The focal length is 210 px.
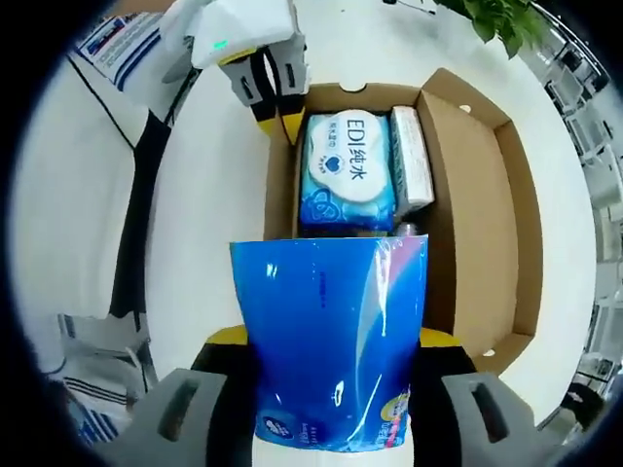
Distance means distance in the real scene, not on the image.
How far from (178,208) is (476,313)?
1.342 feet

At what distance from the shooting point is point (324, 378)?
70mm

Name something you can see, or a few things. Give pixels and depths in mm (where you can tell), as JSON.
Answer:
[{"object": "soft blue tissue pack", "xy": [331, 341], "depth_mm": 72}, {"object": "plant", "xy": [496, 19]}]

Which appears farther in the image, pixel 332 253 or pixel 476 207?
pixel 476 207

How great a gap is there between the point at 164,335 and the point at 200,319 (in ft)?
0.336

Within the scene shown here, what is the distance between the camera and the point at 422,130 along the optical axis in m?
0.180

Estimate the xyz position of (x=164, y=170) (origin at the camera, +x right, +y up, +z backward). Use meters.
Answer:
(-0.300, 0.122, -0.273)

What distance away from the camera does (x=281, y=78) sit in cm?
14.4

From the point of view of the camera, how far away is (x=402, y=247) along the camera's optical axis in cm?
8.1

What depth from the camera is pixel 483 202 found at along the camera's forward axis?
16.2 centimetres

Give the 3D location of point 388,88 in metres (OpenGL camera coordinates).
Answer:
(0.065, 0.159, -0.168)

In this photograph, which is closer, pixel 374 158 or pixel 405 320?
pixel 405 320

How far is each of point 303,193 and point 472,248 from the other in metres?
0.167

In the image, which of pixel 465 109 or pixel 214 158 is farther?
pixel 214 158

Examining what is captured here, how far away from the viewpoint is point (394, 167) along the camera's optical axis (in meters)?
0.205

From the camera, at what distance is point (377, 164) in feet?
0.605

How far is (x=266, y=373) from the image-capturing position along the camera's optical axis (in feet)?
0.241

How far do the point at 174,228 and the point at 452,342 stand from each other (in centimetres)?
35.6
